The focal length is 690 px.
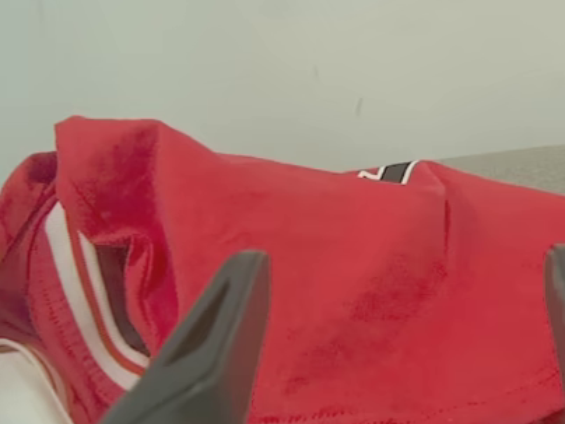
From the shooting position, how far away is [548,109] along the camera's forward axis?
0.60m

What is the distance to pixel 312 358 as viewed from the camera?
0.23 meters

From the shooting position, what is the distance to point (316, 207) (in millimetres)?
263

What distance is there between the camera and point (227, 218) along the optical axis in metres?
0.26

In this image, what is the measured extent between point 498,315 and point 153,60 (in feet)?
1.69

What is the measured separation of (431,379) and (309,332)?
0.04 metres

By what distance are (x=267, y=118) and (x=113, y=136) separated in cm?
40.1

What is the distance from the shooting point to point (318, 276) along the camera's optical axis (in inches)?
9.61

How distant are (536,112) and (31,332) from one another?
48.0 cm

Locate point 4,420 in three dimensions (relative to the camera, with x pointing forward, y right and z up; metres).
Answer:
(0.226, -0.082, -0.064)

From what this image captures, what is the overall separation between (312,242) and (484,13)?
16.11 inches

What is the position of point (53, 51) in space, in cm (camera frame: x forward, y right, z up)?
(70.6, -20.5, 14.8)

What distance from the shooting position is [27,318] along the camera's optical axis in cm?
27.2

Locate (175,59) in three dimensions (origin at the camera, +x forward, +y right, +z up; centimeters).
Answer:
(67.7, -9.3, 14.0)

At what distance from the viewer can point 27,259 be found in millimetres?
277

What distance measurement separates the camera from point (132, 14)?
0.67 metres

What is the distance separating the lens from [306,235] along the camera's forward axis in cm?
25.5
